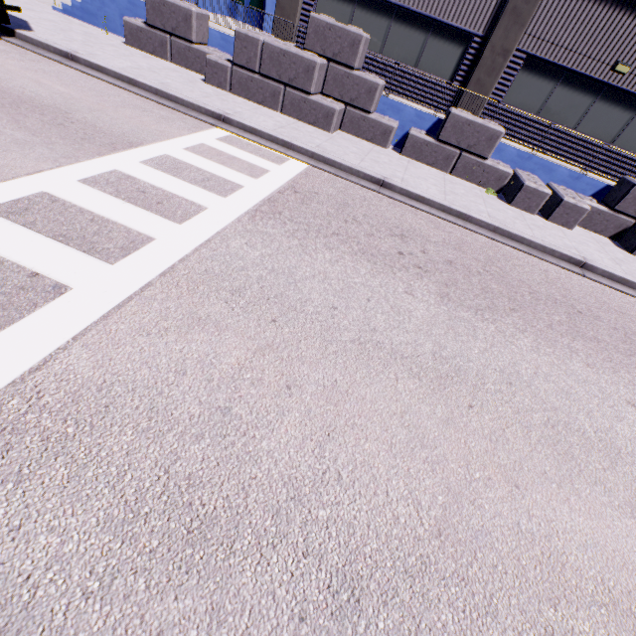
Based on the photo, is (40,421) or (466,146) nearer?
(40,421)

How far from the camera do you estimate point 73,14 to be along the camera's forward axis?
13.2m

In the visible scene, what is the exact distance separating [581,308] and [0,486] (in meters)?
9.56

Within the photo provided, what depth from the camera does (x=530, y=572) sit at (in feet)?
9.07

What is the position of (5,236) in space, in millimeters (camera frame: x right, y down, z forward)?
(-3812, -1000, 3879)

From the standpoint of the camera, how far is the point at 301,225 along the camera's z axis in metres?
6.24

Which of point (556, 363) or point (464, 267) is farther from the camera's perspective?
point (464, 267)

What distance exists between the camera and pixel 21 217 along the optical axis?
420 centimetres

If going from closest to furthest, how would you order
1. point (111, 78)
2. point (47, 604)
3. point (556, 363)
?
point (47, 604) < point (556, 363) < point (111, 78)

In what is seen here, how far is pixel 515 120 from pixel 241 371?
1495 centimetres

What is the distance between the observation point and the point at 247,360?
140 inches

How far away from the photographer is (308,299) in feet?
15.2

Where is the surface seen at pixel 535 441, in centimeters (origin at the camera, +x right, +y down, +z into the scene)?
(264, 151, 387)

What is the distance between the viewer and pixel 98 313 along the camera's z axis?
3.45 metres

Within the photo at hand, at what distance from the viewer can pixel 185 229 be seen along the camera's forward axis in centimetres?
504

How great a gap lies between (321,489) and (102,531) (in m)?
1.62

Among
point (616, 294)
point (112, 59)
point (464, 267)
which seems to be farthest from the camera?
point (112, 59)

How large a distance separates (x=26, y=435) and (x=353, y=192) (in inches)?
313

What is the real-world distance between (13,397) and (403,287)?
5.16 metres

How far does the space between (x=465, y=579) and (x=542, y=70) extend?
15.8m

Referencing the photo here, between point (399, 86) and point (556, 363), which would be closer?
point (556, 363)

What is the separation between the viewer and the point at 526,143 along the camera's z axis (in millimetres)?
11555

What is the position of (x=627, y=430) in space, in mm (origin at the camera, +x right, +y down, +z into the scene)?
(4384, 1597, 4504)
